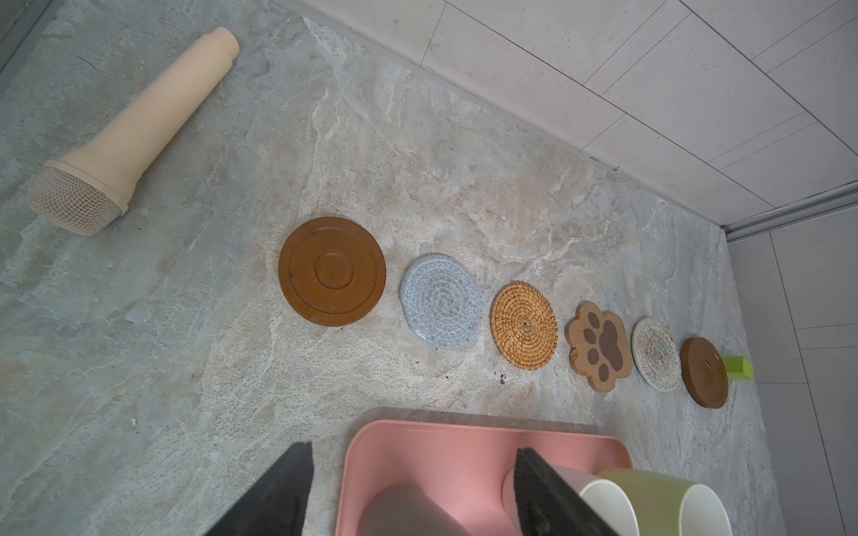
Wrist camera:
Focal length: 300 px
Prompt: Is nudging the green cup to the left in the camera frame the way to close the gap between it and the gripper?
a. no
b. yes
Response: b

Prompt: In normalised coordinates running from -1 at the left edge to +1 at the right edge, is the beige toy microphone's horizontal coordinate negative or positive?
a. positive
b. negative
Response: b

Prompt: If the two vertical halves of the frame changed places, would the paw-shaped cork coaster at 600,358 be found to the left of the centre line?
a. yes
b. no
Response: a

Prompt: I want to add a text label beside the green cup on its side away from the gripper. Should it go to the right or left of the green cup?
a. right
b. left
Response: a

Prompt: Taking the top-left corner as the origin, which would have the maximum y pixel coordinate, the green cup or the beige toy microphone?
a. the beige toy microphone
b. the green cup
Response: b

